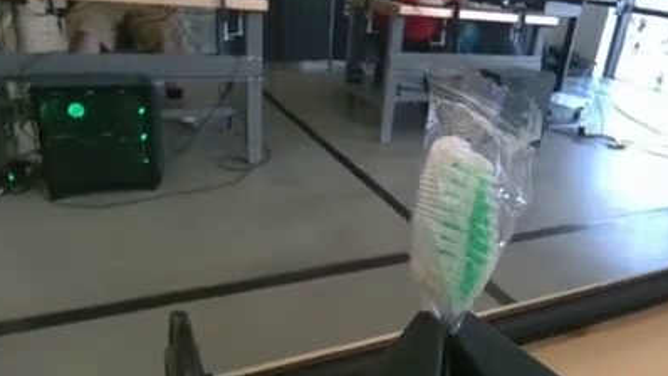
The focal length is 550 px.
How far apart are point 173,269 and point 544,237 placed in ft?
5.36

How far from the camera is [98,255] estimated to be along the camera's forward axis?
2.18 metres

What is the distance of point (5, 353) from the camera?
5.387ft

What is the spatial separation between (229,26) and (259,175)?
0.84 metres

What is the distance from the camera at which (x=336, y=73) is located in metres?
5.50

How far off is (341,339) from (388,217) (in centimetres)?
98.3

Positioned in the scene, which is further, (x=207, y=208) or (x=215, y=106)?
(x=215, y=106)

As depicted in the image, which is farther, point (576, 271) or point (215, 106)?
point (215, 106)

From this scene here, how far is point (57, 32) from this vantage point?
2781mm

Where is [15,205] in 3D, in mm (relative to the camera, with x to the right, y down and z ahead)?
(-1386, 84, 2544)

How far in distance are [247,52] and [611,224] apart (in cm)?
212.5

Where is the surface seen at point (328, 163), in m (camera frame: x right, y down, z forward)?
(-0.024, -0.140, 3.283)

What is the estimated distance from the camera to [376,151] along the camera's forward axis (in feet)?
11.58

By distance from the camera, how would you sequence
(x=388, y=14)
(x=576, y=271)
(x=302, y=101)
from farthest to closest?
(x=302, y=101) > (x=388, y=14) > (x=576, y=271)

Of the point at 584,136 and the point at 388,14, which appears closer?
the point at 388,14

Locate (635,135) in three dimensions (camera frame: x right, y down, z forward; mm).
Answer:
(2347, -419, 4019)

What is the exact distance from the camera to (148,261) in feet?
7.08

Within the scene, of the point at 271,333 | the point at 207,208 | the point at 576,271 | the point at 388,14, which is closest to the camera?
the point at 271,333

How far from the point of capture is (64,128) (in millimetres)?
2589

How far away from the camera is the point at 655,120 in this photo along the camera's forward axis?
429.0 centimetres

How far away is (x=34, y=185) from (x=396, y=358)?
3023 mm

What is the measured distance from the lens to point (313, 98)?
4694mm

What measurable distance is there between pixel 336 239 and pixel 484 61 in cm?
191.4
